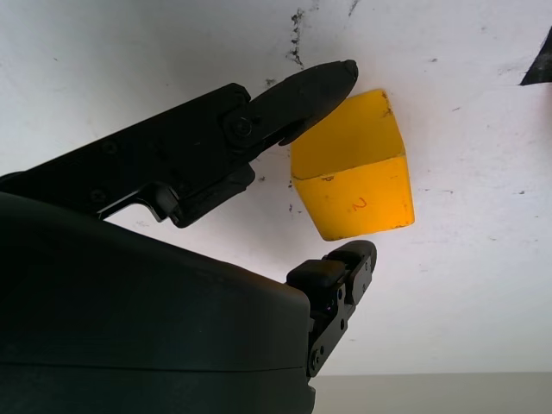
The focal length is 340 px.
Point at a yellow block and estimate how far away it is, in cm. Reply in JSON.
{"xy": [349, 170], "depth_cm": 13.5}
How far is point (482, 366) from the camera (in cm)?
55.6
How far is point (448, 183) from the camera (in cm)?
21.3
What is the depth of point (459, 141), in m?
0.19
